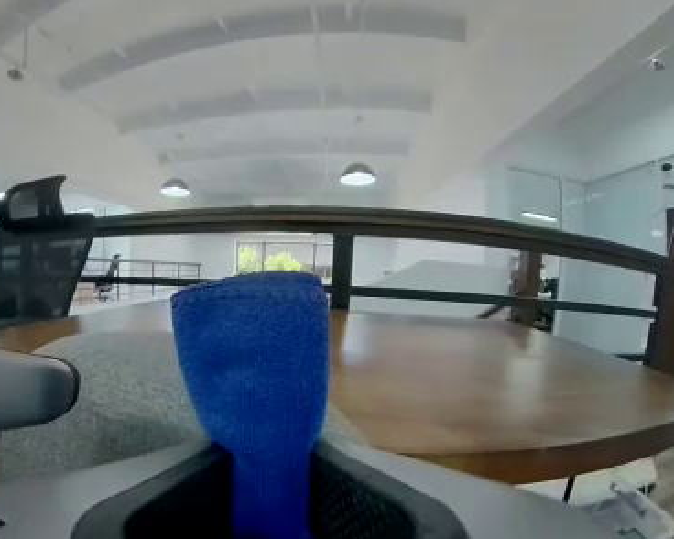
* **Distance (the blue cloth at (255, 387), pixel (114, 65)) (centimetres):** 475
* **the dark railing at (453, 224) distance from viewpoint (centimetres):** 80
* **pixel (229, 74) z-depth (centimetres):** 340
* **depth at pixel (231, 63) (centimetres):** 321
